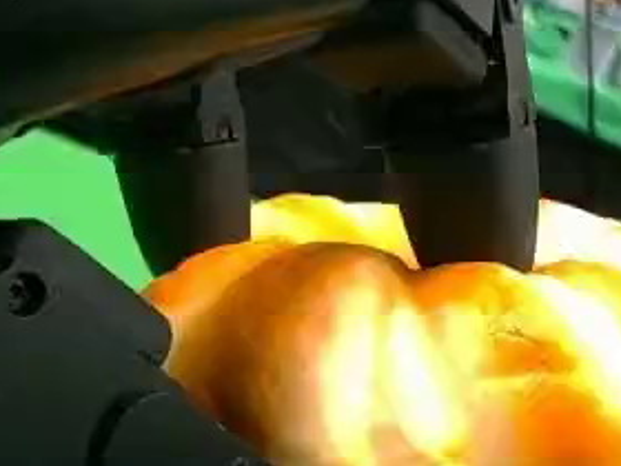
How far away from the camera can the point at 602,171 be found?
880 millimetres

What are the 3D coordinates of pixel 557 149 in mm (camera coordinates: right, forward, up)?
(252, 875, 85)

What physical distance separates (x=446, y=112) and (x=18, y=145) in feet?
1.363

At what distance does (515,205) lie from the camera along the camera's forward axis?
0.450 feet

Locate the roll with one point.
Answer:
(449,400)

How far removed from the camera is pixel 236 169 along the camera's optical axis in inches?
6.08

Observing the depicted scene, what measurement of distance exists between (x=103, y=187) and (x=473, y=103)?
0.378 m

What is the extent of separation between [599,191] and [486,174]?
802 millimetres

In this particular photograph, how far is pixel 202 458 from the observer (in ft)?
0.331

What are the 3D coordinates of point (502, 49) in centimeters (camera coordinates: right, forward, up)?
(2.9, 13.2, 2.8)

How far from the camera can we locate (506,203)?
13.6cm

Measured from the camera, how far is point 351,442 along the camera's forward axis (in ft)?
0.379

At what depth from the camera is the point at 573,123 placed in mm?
863

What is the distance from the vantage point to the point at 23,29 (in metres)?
0.063
